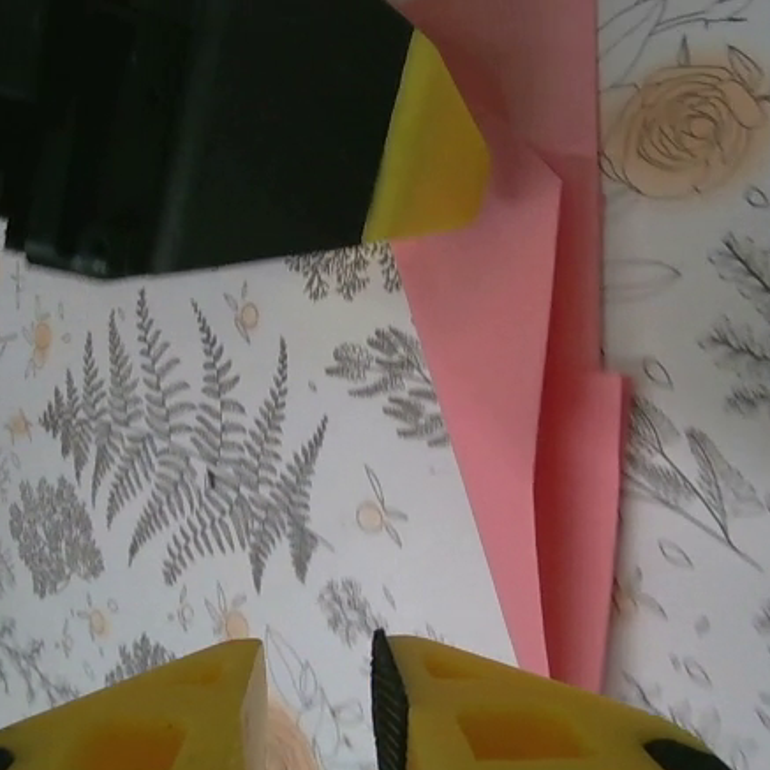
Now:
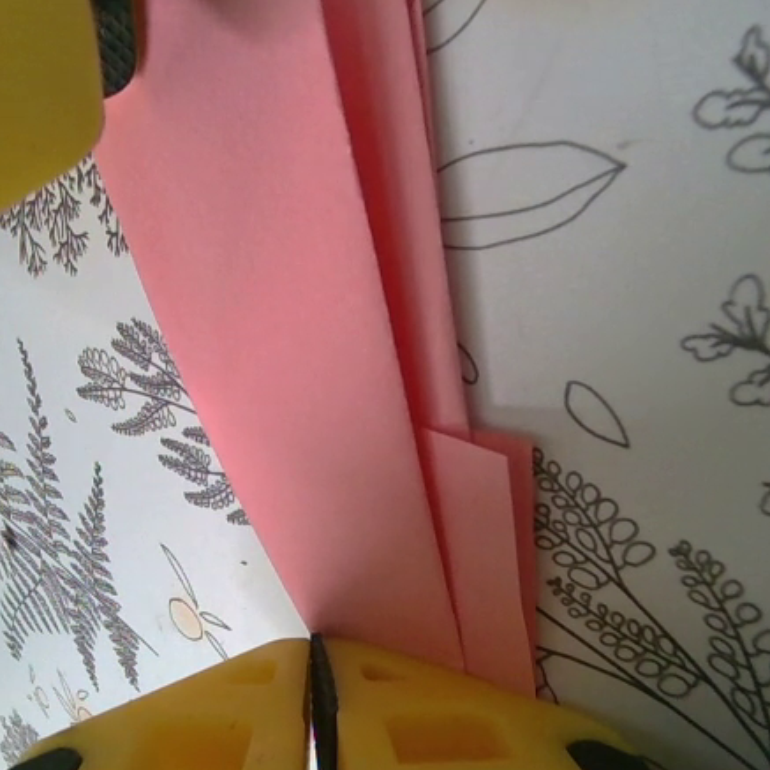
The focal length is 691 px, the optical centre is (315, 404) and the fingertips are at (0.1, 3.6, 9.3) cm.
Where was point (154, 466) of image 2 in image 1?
[376, 415]
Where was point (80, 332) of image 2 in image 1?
[341, 334]
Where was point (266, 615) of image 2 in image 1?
[444, 505]
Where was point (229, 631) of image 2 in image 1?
[407, 520]
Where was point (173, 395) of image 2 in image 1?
[407, 371]
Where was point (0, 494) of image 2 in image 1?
[213, 447]
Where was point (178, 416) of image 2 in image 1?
[407, 383]
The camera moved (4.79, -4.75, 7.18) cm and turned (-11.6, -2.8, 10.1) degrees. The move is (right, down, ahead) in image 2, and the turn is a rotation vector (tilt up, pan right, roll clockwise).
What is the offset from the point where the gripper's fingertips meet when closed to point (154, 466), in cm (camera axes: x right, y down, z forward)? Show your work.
Same point in image 1: (376, 415)
Lens distortion: small
Without the rotation = (376, 415) rotated by (11.6, 2.8, -10.1) degrees = (400, 260)
Shift in x = 400 - 154 = 246 px
Pixels from centre = 400 - 315 = 85 px
Depth = (focal length · move right - pixels from centre · move ahead) / shift = (691 · 4.79 - 85 · 7.18) / 246 = (3309.89 - 610.3) / 246 = 2699.59 / 246 = 11.0 cm
Right of the camera = (x - centre x) · depth / focal length = (154 - 315) · 11.0 / 691 = -2.6 cm
Down from the camera = (y - centre y) · depth / focal length = (466 - 404) · 11.0 / 691 = 1.0 cm
Offset = (right, down, depth) - fingertips = (-2.6, 1.0, 11.0) - (0.1, 3.6, 9.3) = (-2.7, -2.6, 1.7) cm
If I closed now, would that point be between the fingertips? no
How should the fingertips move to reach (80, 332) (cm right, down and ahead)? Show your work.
Same point in image 1: (341, 334)
Lens distortion: small
Without the rotation = (341, 334) rotated by (11.6, 2.8, -10.1) degrees = (351, 181)
Shift in x = 351 - 80 = 271 px
Pixels from centre = 351 - 315 = 36 px
Depth = (focal length · move right - pixels from centre · move ahead) / shift = (691 · 4.79 - 36 · 7.18) / 271 = (3309.89 - 258.48) / 271 = 3051.41 / 271 = 11.3 cm
Right of the camera = (x - centre x) · depth / focal length = (80 - 315) · 11.3 / 691 = -3.8 cm
Down from the camera = (y - centre y) · depth / focal length = (332 - 404) · 11.3 / 691 = -1.2 cm
Offset = (right, down, depth) - fingertips = (-3.8, -1.2, 11.3) - (0.1, 3.6, 9.3) = (-3.9, -4.8, 2.0) cm
If I closed now, would that point be between the fingertips? no
